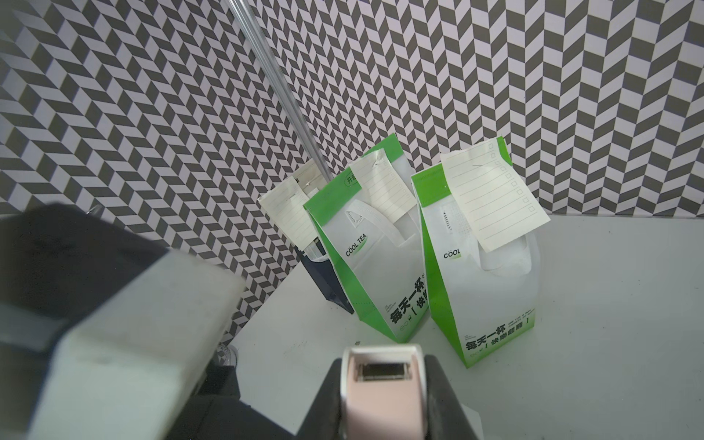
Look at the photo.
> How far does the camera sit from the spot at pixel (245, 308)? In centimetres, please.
I'd say 67 centimetres.
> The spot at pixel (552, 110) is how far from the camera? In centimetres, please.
Its depth is about 39 centimetres.
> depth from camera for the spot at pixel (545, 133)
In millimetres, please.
410 millimetres.
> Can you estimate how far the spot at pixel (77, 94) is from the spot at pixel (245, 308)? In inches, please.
They're about 20 inches apart.
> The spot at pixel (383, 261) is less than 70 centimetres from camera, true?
yes
